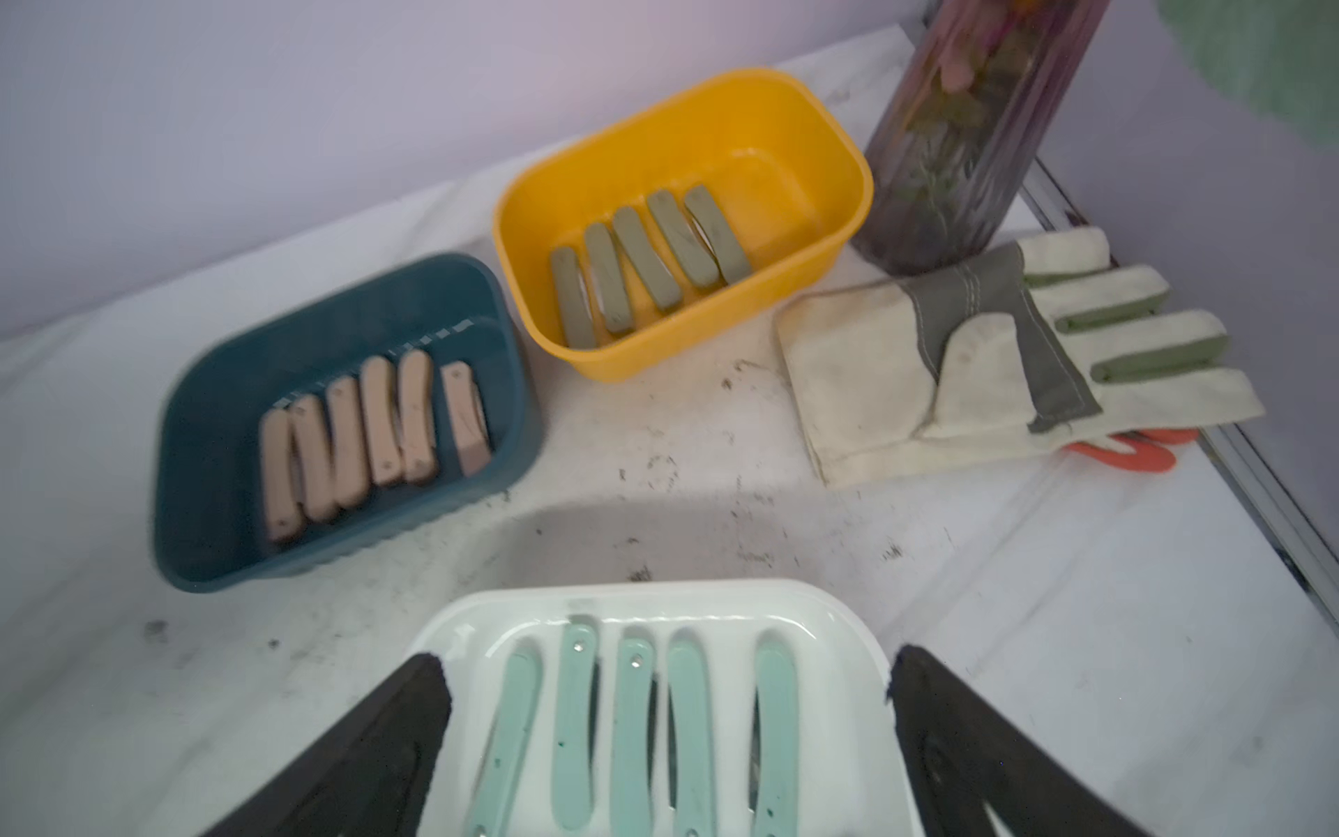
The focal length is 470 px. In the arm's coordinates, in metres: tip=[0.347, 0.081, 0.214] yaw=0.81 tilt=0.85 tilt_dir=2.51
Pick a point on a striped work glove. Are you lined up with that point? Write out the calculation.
Striped work glove: pixel (941, 348)
Spot straight below the gripper: (714, 634)
Error right in the picture ≈ 0.156 m
Error up in the picture ≈ 0.162 m
Picture right, in the arm's axes = (cos(yaw), sin(yaw)) = (cos(0.81), sin(0.81)) = (0.689, 0.724)
Picture up, in the arm's axes = (-sin(yaw), cos(yaw)) = (-0.724, 0.689)
Move = error right × picture right + error up × picture up = 0.156 × (0.689, 0.724) + 0.162 × (-0.724, 0.689) = (-0.010, 0.225) m
Goal = tip + move = (0.347, 0.081) + (-0.010, 0.225) = (0.337, 0.306) m
Distance to move = √((-0.010)² + 0.225²) = 0.225 m
Lined up (within 0.02 m)? 0.225 ≥ 0.02, so no
